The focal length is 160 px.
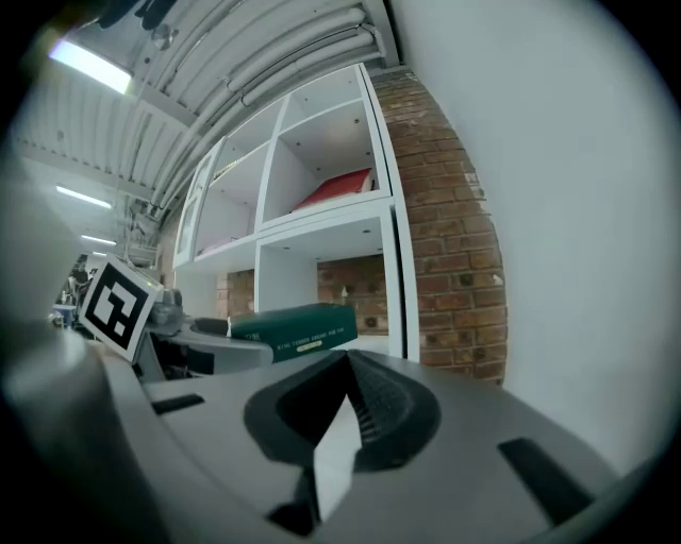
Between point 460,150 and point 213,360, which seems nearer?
point 213,360

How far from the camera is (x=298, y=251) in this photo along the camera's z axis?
1.250ft

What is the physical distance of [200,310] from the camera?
687 mm

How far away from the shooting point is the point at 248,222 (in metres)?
0.730

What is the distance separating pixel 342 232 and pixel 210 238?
2.007 feet

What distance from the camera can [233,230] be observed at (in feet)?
2.135

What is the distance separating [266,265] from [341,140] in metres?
0.418

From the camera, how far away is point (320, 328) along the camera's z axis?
189mm

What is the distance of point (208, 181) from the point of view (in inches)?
20.40

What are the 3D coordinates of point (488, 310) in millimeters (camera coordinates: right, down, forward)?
(446, 123, 387)

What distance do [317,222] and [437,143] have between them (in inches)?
25.64

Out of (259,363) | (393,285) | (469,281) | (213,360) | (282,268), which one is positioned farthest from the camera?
(469,281)

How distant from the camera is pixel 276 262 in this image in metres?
0.358

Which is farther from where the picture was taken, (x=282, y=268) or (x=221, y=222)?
(x=221, y=222)

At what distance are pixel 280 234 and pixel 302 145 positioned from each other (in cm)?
33.2

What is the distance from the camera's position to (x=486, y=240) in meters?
0.412

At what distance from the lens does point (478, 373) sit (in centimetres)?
36.7

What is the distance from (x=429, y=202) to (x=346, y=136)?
343 mm

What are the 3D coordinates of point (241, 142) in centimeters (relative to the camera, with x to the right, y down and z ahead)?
(-53.3, -66.4, 61.4)

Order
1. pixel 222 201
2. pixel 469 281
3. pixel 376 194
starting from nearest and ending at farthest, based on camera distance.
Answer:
pixel 376 194, pixel 469 281, pixel 222 201

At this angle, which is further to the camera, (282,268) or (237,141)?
(237,141)

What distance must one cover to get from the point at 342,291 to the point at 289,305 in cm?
22.5

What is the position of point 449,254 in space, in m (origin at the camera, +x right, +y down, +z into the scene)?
(0.333, -0.052, 0.452)
